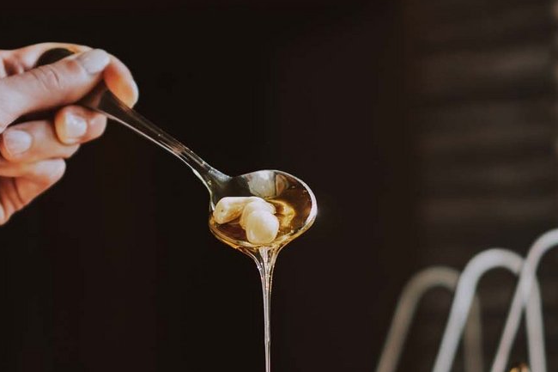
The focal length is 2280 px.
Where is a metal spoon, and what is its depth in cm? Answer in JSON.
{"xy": [210, 175], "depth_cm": 115.3}
